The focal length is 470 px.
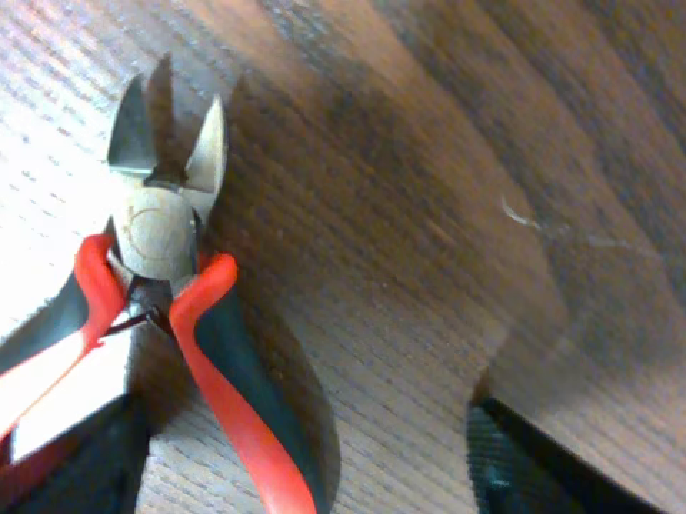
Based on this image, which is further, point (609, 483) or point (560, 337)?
point (560, 337)

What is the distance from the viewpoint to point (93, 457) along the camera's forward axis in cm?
6.9

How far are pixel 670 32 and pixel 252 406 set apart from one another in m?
0.085

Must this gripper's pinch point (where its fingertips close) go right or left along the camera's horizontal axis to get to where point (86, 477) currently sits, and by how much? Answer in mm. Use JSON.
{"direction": "left", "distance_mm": 31}

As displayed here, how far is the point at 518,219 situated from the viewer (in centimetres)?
8.1

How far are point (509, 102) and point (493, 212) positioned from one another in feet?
0.058

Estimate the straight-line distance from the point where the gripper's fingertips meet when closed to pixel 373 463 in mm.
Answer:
20

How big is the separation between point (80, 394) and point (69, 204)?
40 millimetres

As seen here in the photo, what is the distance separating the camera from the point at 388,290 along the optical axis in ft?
0.277

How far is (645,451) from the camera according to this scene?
0.345ft

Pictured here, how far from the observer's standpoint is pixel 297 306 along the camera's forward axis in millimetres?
85

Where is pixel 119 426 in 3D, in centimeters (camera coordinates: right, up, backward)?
(-3.9, -3.0, -7.8)

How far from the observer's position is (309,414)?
0.312ft

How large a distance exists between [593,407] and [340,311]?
5.8cm

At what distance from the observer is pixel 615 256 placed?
0.278ft

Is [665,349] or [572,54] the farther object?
[665,349]

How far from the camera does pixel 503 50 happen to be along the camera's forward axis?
0.070 meters

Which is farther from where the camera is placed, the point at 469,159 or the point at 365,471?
the point at 365,471

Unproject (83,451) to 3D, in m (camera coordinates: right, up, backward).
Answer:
(-0.039, -0.029, -0.067)

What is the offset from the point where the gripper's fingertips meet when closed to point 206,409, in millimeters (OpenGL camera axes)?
(-20, 3, 2)

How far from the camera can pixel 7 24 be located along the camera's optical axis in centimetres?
6.3

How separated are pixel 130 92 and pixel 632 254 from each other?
0.288 feet

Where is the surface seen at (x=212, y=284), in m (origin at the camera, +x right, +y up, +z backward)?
(-0.020, -0.004, -0.071)

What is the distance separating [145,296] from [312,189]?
0.115ft
